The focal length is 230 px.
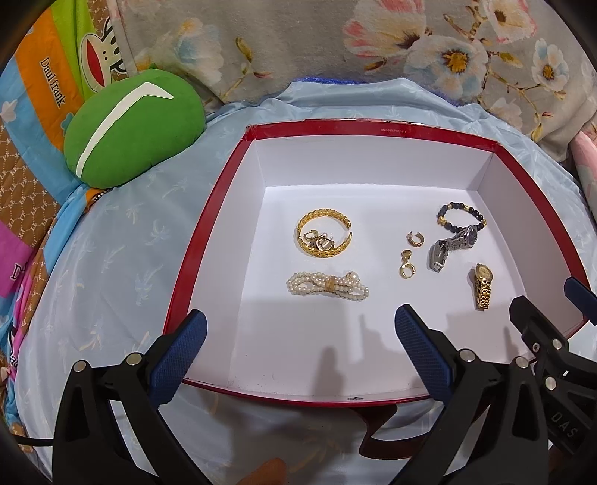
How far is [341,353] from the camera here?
165 millimetres

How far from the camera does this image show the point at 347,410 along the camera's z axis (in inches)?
5.31

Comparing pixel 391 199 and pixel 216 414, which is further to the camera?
pixel 391 199

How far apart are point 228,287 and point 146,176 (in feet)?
1.15

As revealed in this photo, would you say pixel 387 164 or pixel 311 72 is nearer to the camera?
pixel 387 164

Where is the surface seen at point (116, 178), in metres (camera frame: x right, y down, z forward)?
(-0.380, -0.133, 0.356)

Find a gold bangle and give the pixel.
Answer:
(323,238)

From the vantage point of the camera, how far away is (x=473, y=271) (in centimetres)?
19.3

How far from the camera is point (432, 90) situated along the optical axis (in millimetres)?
390

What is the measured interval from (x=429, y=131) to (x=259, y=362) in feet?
0.97

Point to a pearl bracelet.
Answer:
[328,285]

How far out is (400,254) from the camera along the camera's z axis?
0.713 ft

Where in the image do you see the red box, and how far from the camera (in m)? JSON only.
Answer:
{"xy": [209, 239], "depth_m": 0.155}

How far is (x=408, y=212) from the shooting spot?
253mm

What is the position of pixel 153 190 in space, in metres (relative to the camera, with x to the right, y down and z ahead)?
(-0.252, -0.090, 0.335)

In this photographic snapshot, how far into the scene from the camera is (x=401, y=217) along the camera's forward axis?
24.9cm

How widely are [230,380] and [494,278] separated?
282 mm

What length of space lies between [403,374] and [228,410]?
0.463ft

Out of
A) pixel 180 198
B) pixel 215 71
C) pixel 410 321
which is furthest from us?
pixel 215 71

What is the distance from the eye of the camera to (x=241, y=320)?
18.9 cm
